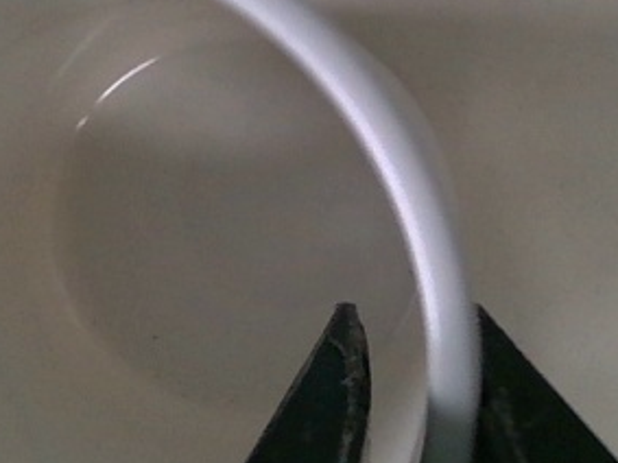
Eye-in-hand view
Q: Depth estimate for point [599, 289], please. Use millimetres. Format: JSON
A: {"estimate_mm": 164}
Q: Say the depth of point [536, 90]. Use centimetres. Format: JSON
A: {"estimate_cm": 16.1}
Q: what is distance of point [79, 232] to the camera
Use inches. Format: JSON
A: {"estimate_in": 7.0}
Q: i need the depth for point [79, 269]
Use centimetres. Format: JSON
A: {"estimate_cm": 17.7}
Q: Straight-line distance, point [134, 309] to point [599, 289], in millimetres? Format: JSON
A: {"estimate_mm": 90}
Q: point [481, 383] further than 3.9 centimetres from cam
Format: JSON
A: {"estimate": true}
